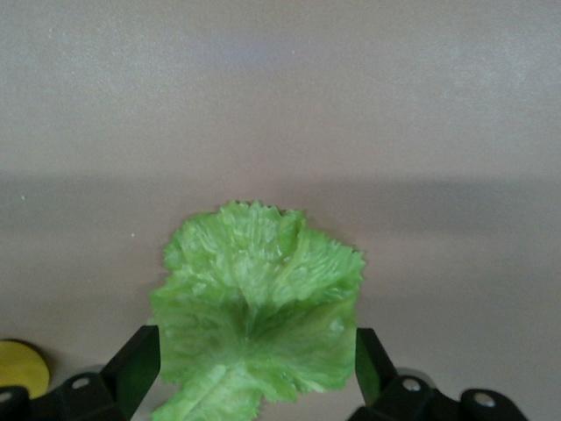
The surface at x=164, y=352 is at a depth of 0.172 metres.
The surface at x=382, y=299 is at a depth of 0.199 metres.
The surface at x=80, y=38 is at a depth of 0.165 metres.
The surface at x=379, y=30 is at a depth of 0.167 metres.
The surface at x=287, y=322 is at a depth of 0.185 metres.
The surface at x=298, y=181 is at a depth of 0.183 metres.
